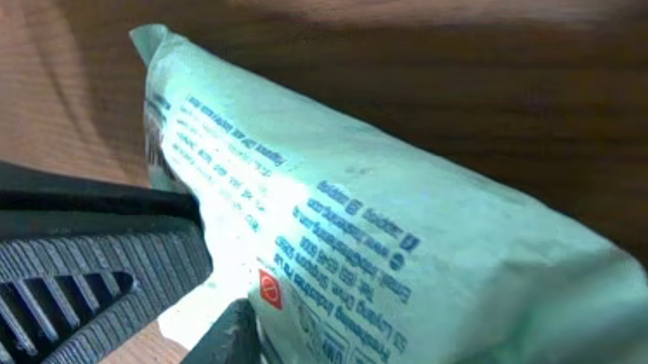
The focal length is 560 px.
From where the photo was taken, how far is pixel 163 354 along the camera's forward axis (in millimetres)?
205

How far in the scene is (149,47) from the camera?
0.465ft

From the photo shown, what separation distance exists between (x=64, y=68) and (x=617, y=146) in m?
0.191

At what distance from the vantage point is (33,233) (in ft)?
0.328

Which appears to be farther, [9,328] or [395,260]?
[9,328]

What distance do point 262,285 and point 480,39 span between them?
0.170 ft

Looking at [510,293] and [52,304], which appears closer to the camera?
[510,293]

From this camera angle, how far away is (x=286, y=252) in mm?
86

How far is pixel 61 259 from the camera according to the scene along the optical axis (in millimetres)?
101

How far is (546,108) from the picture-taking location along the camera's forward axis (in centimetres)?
7.5

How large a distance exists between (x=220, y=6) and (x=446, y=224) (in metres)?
0.079

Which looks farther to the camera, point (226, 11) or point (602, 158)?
point (226, 11)

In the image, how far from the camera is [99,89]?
0.184 metres

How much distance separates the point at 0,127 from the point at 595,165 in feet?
0.984

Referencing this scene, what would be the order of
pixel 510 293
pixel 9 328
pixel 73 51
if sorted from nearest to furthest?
1. pixel 510 293
2. pixel 9 328
3. pixel 73 51

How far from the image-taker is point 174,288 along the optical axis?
4.44 inches

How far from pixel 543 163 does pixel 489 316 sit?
0.083 feet

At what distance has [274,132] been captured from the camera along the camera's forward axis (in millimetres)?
96

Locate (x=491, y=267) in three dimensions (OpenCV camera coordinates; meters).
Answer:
(0.019, 0.010, 0.064)

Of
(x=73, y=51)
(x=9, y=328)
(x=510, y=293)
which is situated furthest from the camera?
(x=73, y=51)

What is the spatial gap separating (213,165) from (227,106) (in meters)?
0.012

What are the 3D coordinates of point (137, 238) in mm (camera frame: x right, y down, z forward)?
(-34, 10, 105)

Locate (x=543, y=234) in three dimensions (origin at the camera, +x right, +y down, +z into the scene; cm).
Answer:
(2.6, 0.6, 6.7)
